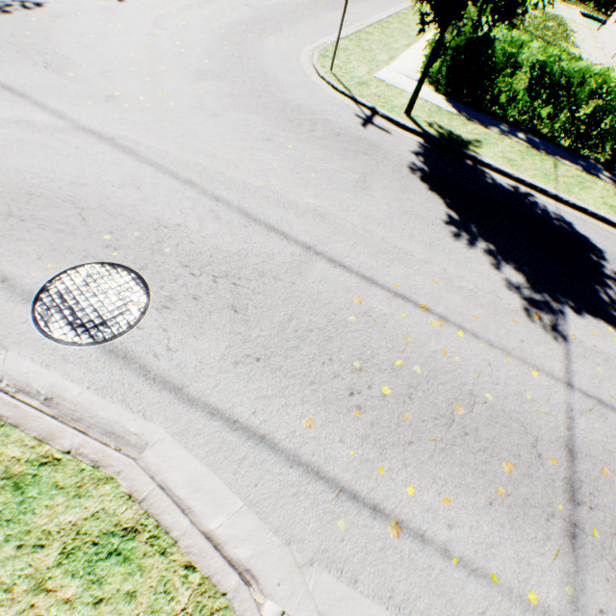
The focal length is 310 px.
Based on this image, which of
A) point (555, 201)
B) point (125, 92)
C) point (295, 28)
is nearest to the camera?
point (125, 92)

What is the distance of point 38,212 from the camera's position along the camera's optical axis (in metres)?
4.01

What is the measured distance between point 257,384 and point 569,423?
3.99 metres

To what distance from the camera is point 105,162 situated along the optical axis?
480cm

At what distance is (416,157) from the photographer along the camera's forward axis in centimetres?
715

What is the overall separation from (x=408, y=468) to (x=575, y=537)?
1846 mm

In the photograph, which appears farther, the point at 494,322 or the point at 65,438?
the point at 494,322

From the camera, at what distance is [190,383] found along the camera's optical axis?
325cm

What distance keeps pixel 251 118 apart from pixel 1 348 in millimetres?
5868

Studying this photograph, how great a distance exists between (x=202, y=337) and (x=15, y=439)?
1749mm

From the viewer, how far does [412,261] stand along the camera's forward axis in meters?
5.05

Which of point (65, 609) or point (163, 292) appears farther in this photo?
point (163, 292)

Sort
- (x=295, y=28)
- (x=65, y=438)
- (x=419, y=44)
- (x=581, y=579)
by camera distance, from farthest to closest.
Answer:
(x=419, y=44) → (x=295, y=28) → (x=581, y=579) → (x=65, y=438)

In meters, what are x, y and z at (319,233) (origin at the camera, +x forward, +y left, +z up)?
(4.96, -0.18, 1.20)

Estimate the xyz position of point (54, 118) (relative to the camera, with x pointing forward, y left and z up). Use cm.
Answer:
(512, 422, 314)

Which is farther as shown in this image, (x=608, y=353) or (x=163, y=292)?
(x=608, y=353)

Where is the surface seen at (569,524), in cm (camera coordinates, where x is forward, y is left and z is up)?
(324, -275, -227)

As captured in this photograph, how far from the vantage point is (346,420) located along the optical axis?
11.0ft

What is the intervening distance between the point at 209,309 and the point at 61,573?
2519 mm

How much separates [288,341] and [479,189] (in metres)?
6.06

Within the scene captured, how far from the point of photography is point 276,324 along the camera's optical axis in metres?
3.85

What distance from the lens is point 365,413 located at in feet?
11.3

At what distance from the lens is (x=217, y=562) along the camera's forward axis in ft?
7.95
